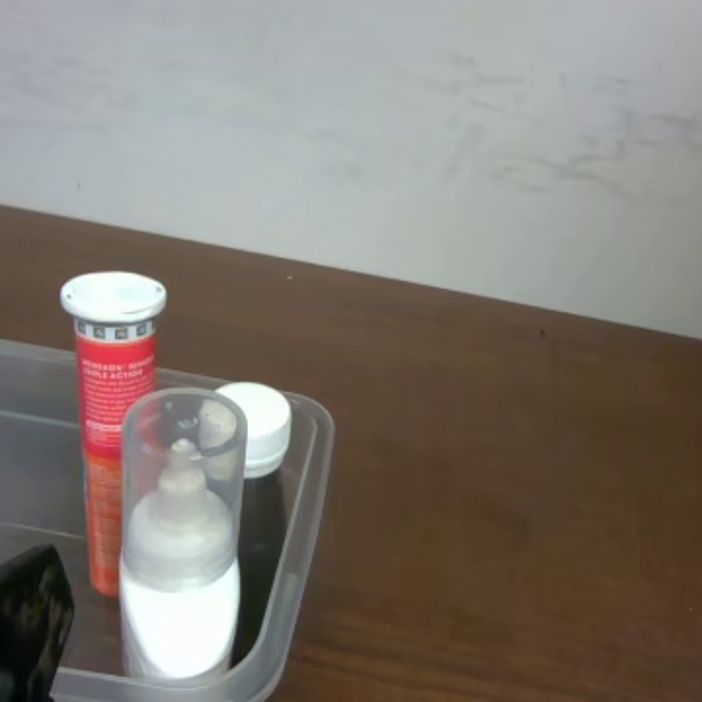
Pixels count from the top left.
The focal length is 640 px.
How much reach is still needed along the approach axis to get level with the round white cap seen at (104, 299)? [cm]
~13 cm.

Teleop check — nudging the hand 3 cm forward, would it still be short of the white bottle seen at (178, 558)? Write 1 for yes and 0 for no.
1

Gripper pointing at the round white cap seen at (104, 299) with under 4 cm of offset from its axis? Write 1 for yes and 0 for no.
0

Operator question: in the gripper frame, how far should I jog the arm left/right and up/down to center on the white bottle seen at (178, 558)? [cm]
5 cm left; 4 cm down.

